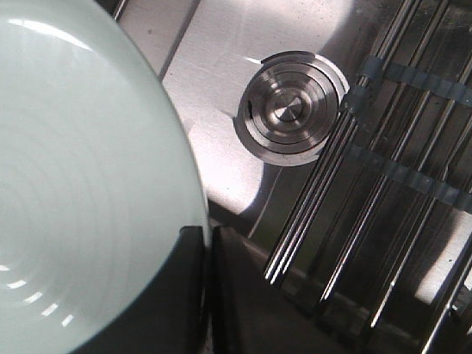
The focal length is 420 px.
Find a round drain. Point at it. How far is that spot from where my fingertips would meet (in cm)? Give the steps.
Where the fingertips would meet: pixel (210, 256), depth ≈ 12.0 cm
Round drain: pixel (288, 113), depth ≈ 50.6 cm
Ahead = object depth − fingertip depth = 50.6 − 12.0 = 38.6 cm
Right of the fingertips ≈ 9.3 cm
Down from the fingertips ≈ -7.5 cm
Distance = √(ahead² + right² + down²) = √(38.6² + 9.3² + (-7.5)²) = 40.4 cm
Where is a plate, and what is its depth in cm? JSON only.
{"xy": [67, 185], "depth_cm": 14.2}
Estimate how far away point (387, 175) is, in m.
0.37
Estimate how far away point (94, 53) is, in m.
0.14
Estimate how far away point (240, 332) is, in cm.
6.9
